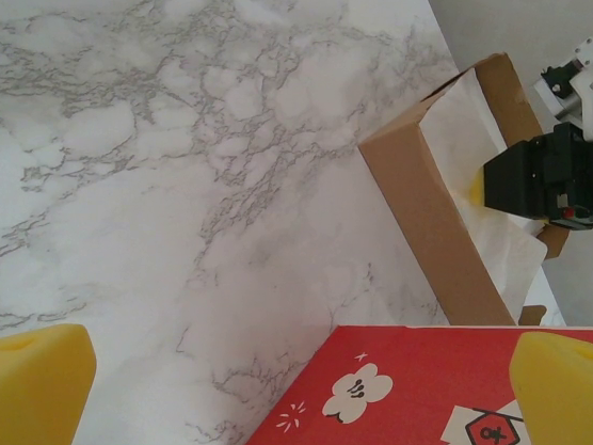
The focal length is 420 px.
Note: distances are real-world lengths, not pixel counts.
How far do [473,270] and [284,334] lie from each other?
0.158m

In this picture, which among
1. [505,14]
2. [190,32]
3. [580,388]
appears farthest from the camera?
[505,14]

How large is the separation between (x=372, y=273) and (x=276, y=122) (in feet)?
0.435

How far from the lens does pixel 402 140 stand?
0.995 ft

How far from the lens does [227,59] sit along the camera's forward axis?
270 mm

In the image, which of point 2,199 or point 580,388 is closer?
point 580,388

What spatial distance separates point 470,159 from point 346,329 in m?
0.222

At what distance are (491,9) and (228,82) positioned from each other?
0.384 metres

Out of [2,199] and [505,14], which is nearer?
[2,199]

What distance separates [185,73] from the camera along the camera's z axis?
0.818 feet

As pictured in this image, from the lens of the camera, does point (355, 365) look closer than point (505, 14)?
Yes

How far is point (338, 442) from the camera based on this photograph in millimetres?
186

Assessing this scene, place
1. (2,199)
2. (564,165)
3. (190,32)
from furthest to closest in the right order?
(564,165) → (190,32) → (2,199)

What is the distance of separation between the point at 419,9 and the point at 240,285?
368mm

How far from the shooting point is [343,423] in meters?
0.195

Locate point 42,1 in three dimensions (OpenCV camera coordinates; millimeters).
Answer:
(-127, -110, 206)

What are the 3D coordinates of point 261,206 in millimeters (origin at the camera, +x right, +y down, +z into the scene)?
(-22, -10, 265)

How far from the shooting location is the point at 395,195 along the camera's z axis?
332mm

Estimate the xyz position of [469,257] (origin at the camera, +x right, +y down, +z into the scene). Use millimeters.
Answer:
(130, 26, 313)

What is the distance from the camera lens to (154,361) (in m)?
0.207

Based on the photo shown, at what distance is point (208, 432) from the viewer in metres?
0.217

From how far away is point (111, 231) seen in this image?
0.207 metres

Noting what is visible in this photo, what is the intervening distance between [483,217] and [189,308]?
0.287 metres
